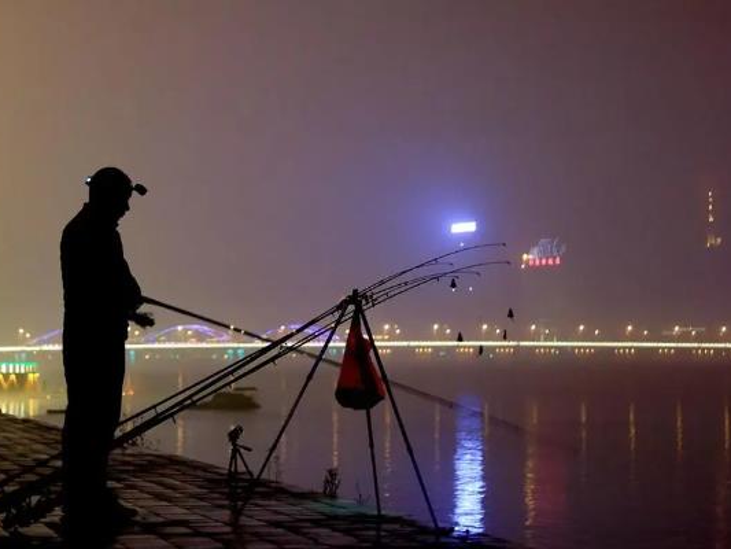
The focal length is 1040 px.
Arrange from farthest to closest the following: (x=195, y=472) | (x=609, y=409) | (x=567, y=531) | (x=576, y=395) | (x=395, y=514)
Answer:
(x=576, y=395)
(x=609, y=409)
(x=567, y=531)
(x=195, y=472)
(x=395, y=514)

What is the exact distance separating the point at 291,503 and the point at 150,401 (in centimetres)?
5957

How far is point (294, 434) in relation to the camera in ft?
145

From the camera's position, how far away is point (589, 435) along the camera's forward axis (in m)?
45.3

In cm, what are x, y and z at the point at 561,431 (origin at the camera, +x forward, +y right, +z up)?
(4718, 889, -712)

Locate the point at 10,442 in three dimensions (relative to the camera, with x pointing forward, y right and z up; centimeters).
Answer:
(1069, -364, -172)

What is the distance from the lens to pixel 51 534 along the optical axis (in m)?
5.25

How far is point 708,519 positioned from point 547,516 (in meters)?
3.82

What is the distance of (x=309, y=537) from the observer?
5486 mm

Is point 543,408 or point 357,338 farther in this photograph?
point 543,408

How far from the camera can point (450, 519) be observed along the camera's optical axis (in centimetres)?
2155

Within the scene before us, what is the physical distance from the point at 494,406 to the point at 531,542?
4567cm

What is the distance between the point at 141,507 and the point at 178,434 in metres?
36.6

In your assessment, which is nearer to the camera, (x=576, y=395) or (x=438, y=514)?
(x=438, y=514)

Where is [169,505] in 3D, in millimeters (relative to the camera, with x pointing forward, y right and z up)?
(6545, -1231, -1451)

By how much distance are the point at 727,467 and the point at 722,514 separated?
10757 mm

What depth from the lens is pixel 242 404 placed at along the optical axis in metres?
63.5

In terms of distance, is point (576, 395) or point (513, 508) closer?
point (513, 508)

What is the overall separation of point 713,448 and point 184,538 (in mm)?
39551

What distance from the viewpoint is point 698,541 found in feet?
68.7

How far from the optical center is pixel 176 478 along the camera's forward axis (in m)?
8.12

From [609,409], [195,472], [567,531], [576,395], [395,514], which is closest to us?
[395,514]

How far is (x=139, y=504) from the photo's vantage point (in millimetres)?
6581
